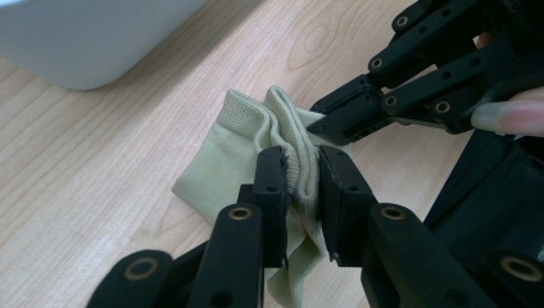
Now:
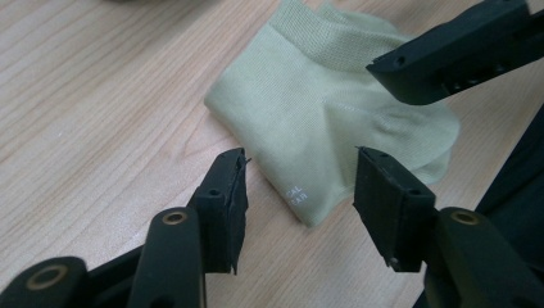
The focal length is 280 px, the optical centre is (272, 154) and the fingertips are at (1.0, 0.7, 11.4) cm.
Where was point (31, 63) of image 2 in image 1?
[8, 157]
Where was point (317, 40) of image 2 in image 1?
[261, 129]
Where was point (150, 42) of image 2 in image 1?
[121, 127]
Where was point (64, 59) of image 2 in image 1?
[41, 150]
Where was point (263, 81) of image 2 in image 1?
[218, 175]
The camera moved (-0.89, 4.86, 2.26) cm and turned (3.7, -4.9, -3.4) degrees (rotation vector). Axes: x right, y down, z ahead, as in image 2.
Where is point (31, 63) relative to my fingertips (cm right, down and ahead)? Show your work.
Same point in image 1: (8, 157)
Lens distortion: small
Corrected for the turn = (8, 157) rotated by (-3.7, 4.9, 3.4) degrees = (49, 160)
Parallax in y = 160 - 63 = 97 px
Pixels from centre = 160 - 154 = 6 px
Depth = (focal length * move down - pixels from centre * move ahead) / parallax = (280 * 4.86 - 6 * 2.26) / 97 = (1360.8 - 13.56) / 97 = 1347.24 / 97 = 13.9 cm
Right of the camera: about -12.1 cm
Down from the camera: about -4.6 cm
From the fingertips = (right, down, depth) - fingertips = (-12.1, -4.6, 13.9) - (1.0, 0.7, 11.4) = (-13.1, -5.3, 2.5) cm
If I closed now, would that point be between the fingertips? no
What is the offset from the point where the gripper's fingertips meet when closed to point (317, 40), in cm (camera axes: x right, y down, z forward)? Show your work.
Same point in image 1: (261, 129)
Lens distortion: small
Corrected for the turn = (261, 129) rotated by (-3.7, 4.9, 3.4) degrees = (286, 147)
Parallax in y = 147 - 40 = 107 px
Pixels from centre = 147 - 154 = -7 px
Depth = (focal length * move down - pixels from centre * move ahead) / parallax = (280 * 4.86 - (-7) * 2.26) / 107 = (1360.8 - (-15.82)) / 107 = 1376.62 / 107 = 12.9 cm
Right of the camera = (x - centre x) * depth / focal length = (317 - 272) * 12.9 / 280 = 2.1 cm
Down from the camera = (y - centre y) * depth / focal length = (40 - 154) * 12.9 / 280 = -5.3 cm
From the fingertips = (right, down, depth) - fingertips = (2.1, -5.3, 12.9) - (1.0, 0.7, 11.4) = (1.1, -6.0, 1.5) cm
If I closed now, would that point be between the fingertips? no
